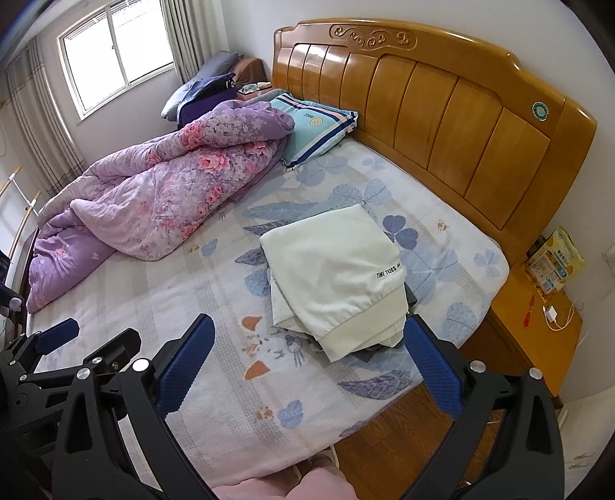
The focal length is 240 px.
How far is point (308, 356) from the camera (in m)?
0.548
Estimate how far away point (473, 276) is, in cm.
60.4
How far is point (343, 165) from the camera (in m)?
0.943
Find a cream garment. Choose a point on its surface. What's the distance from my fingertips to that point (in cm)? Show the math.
Where the fingertips would meet: at (310, 318), depth: about 12.9 cm
Cream garment: at (330, 273), depth: about 52.7 cm
Ahead = object depth - fingertip depth = 52.7 - 12.9 = 39.8 cm
Right of the fingertips: about 4.8 cm
Down from the fingertips: about 0.9 cm
Distance = sqrt(ahead^2 + right^2 + down^2) = sqrt(39.8^2 + 4.8^2 + 0.9^2) = 40.1 cm
